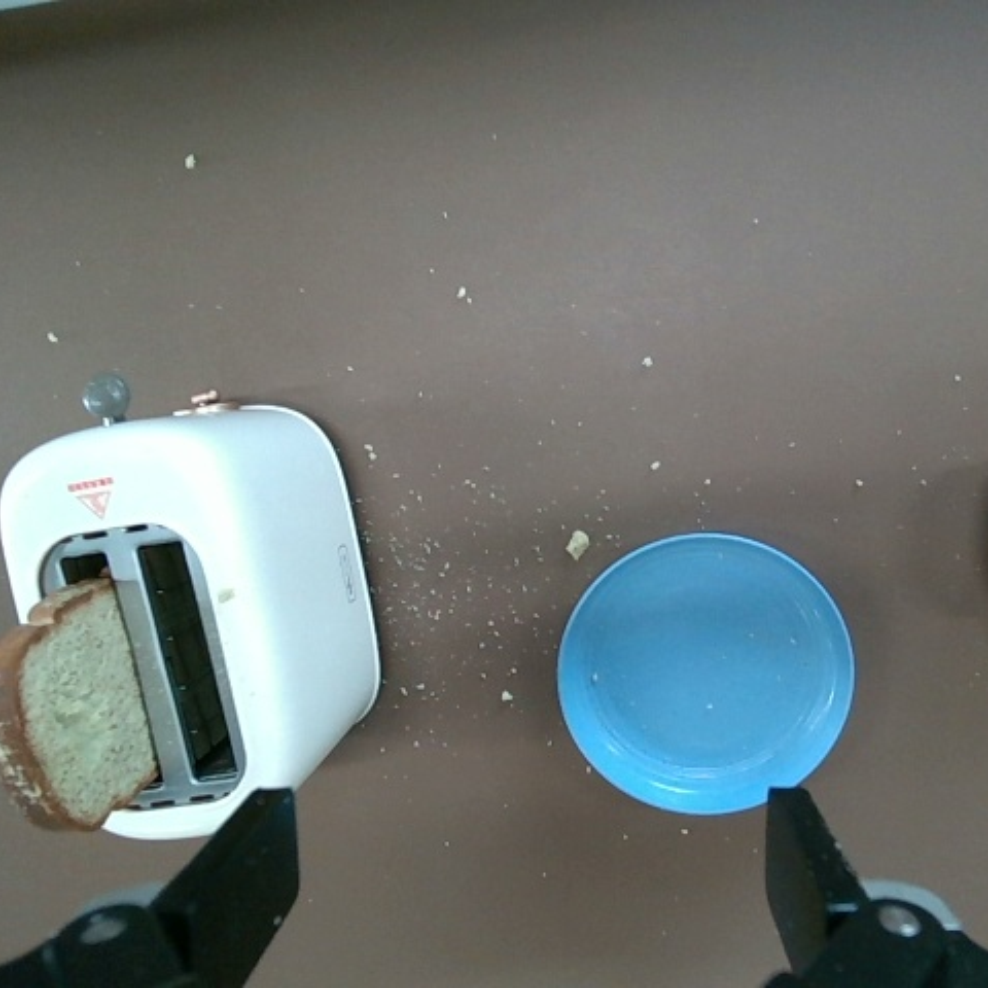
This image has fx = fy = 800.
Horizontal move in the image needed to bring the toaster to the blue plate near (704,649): right.
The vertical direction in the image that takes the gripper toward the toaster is up.
